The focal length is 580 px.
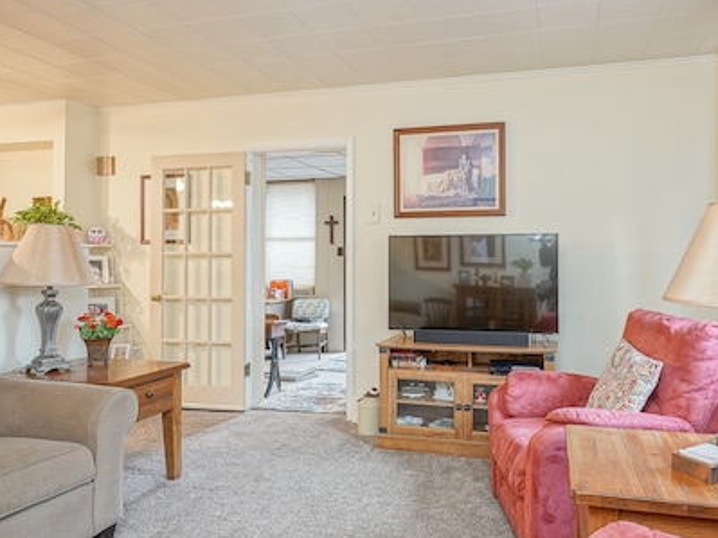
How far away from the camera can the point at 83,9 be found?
3.12m

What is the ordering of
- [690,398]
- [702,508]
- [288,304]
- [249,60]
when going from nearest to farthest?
[702,508], [690,398], [249,60], [288,304]

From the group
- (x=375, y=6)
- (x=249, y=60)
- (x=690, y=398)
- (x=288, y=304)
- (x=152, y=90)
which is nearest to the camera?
(x=690, y=398)

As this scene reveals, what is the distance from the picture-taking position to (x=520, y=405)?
2.80 metres

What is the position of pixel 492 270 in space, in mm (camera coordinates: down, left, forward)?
(10, -873, 3690)

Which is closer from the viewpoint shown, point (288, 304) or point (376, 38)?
point (376, 38)

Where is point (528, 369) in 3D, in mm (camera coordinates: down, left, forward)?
(572, -967, 3226)

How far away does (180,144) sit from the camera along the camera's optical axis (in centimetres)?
490

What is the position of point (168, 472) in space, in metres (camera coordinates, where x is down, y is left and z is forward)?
(1.08, 1.00, 3.24)

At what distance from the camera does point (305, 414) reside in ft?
15.2

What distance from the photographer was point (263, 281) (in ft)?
16.4

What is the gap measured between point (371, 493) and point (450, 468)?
1.86 feet

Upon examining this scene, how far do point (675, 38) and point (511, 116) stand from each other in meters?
1.11

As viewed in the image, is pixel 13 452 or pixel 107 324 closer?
pixel 13 452

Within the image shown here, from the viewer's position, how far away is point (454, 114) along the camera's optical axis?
4056mm

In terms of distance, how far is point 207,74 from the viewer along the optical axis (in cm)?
414

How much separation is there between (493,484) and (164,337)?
10.4 feet

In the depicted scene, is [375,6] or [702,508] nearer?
[702,508]

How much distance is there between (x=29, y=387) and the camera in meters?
2.63

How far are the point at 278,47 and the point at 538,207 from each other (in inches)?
78.3

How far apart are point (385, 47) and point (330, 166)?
3656mm

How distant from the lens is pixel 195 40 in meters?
3.51

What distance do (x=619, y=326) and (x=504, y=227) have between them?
1005 millimetres
